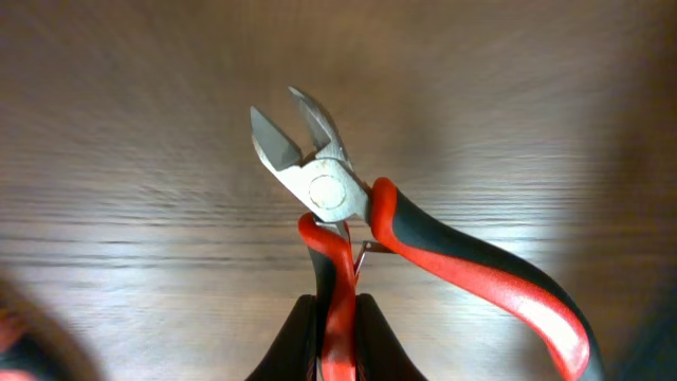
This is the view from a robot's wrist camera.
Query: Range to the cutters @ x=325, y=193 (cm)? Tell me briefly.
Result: The cutters @ x=325, y=193 sits 7.9 cm from the camera.
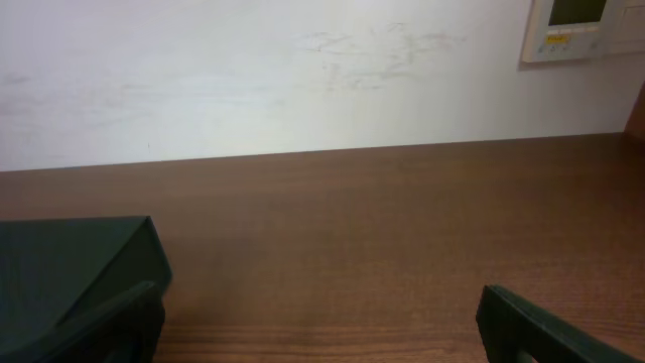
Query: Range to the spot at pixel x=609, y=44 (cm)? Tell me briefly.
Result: The spot at pixel x=609, y=44 sits 52.8 cm from the camera.
